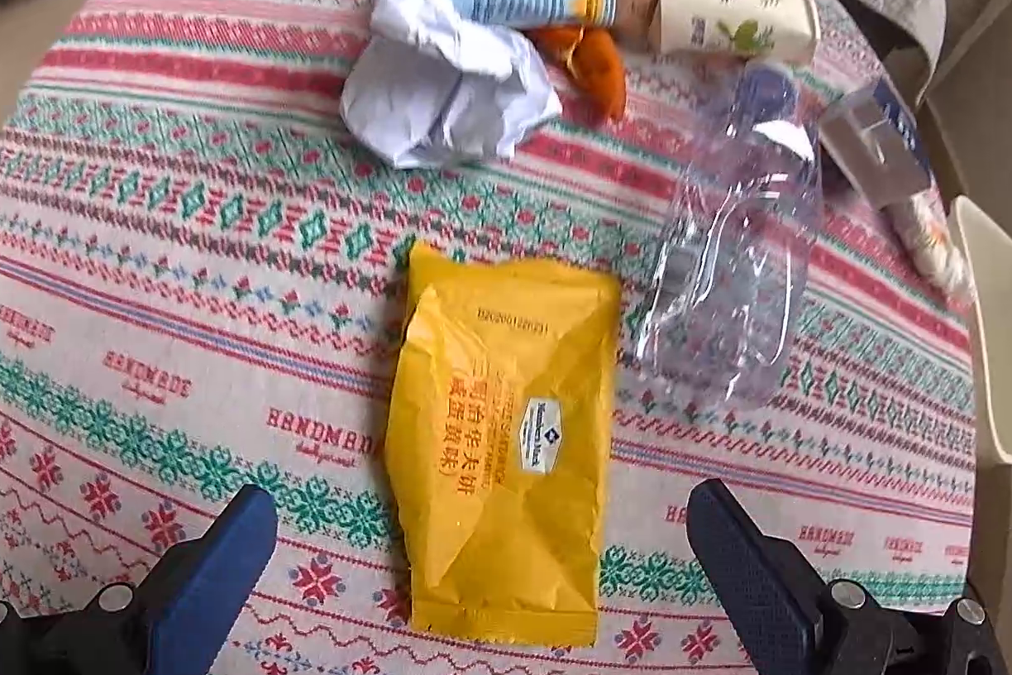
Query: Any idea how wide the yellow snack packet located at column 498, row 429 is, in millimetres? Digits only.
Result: 70
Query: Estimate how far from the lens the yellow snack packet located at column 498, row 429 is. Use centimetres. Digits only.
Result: 15.8
